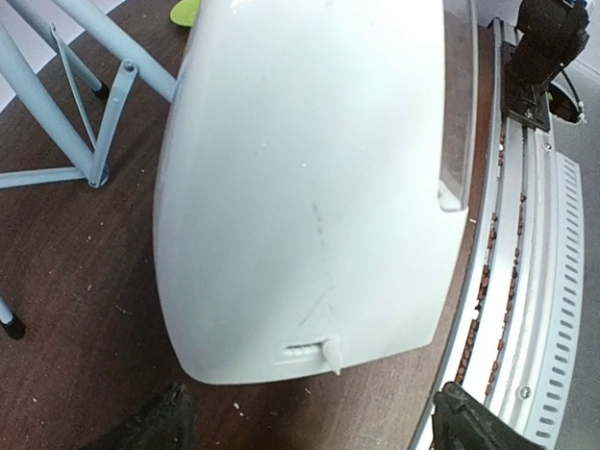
Estimate how far from the lens the point at (204, 419) is.
19.5 centimeters
Estimate how far from the lens the point at (191, 305) is.
8.0 centimeters
Estimate how far from the lens the point at (374, 384) is.
20.5 centimeters
